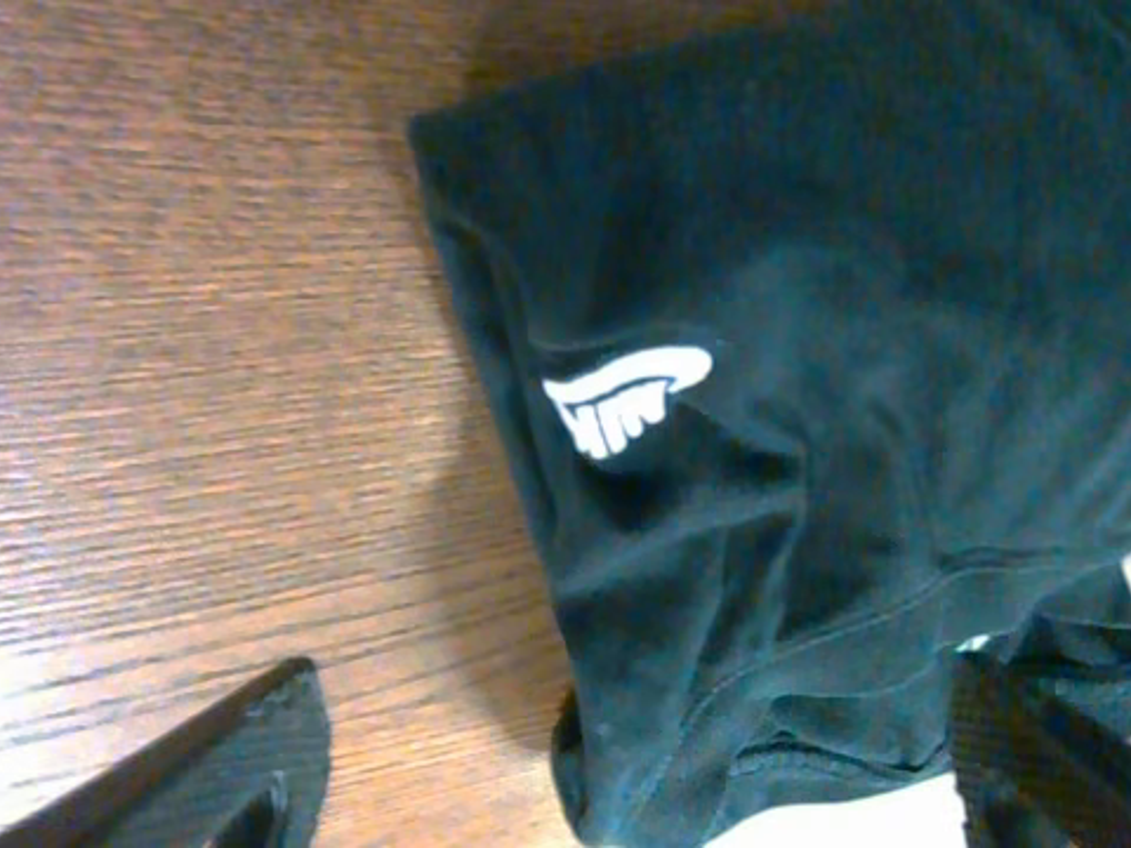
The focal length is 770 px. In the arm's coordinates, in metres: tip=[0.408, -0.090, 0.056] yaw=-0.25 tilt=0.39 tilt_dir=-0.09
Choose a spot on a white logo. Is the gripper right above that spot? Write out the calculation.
White logo: pixel (611, 401)
Spot straight below the gripper: (539, 521)
Offset right in the image ≈ 0.010 m
Offset up in the image ≈ 0.025 m
Image right, in the arm's axes = (cos(yaw), sin(yaw)) = (cos(-0.25), sin(-0.25)) = (0.969, -0.247)
Image up, in the arm's axes = (-sin(yaw), cos(yaw)) = (0.247, 0.969)
Move = offset right * image right + offset up * image up = 0.010 * (0.969, -0.247) + 0.025 * (0.247, 0.969) = (0.016, 0.022) m
Goal = tip + move = (0.408, -0.090) + (0.016, 0.022) = (0.424, -0.068) m
Distance to move = sqrt(0.016^2 + 0.022^2) = 0.027 m
Lined up (within 0.02 m)? 0.027 >= 0.02, so no
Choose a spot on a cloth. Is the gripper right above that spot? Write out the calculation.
Cloth: pixel (842, 239)
Spot straight below the gripper: (539, 521)
Offset right in the image ≈ 0.046 m
Offset up in the image ≈ 0.049 m
Image right, in the arm's axes = (cos(yaw), sin(yaw)) = (cos(-0.25), sin(-0.25)) = (0.969, -0.247)
Image up, in the arm's axes = (-sin(yaw), cos(yaw)) = (0.247, 0.969)
Move = offset right * image right + offset up * image up = 0.046 * (0.969, -0.247) + 0.049 * (0.247, 0.969) = (0.057, 0.036) m
Goal = tip + move = (0.408, -0.090) + (0.057, 0.036) = (0.465, -0.054) m
Distance to move = sqrt(0.057^2 + 0.036^2) = 0.067 m
Lined up (within 0.02 m)? 0.067 >= 0.02, so no
